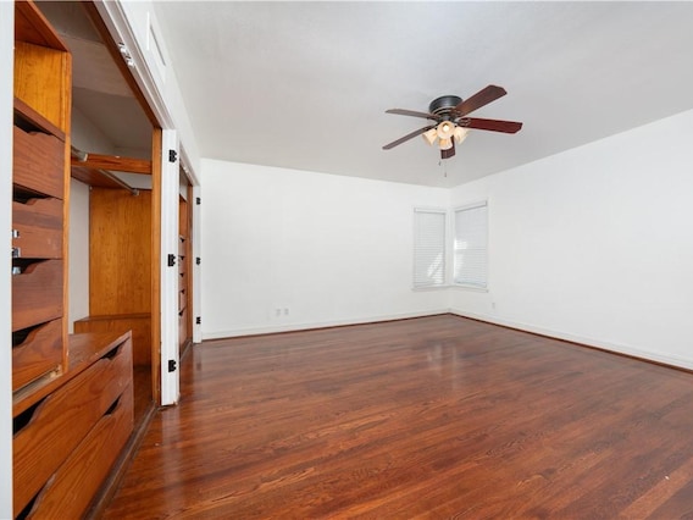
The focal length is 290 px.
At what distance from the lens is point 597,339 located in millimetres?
3624

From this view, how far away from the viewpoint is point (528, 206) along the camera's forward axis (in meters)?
4.48

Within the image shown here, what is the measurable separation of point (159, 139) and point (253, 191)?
2.23 meters

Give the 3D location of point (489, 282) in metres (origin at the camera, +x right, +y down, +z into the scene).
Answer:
(2.59, 0.40, 5.15)

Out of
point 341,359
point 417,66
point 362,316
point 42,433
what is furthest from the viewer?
point 362,316

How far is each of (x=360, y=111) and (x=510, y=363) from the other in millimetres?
3136

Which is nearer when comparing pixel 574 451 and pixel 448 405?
pixel 574 451

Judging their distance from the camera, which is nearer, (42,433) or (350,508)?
(42,433)

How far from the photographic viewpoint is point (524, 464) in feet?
5.39

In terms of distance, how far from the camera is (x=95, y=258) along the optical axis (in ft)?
9.96

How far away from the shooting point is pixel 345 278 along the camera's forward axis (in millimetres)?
5095

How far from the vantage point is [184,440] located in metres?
1.92

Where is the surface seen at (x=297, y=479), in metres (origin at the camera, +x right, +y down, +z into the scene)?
(-0.26, 1.17, 1.57)

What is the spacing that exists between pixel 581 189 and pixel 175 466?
5.10 metres

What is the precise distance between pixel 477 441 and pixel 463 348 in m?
2.01

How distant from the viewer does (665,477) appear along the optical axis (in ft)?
4.98

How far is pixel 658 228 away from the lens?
3.12m

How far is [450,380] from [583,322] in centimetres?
241

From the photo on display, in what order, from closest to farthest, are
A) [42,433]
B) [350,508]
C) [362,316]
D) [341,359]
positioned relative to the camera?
[42,433], [350,508], [341,359], [362,316]

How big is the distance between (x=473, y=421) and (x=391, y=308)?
11.1 ft

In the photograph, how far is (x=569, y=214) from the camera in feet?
13.0

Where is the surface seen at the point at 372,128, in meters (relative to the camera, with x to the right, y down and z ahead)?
(0.30, -1.47, 3.26)

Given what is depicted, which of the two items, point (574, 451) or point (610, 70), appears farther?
point (610, 70)
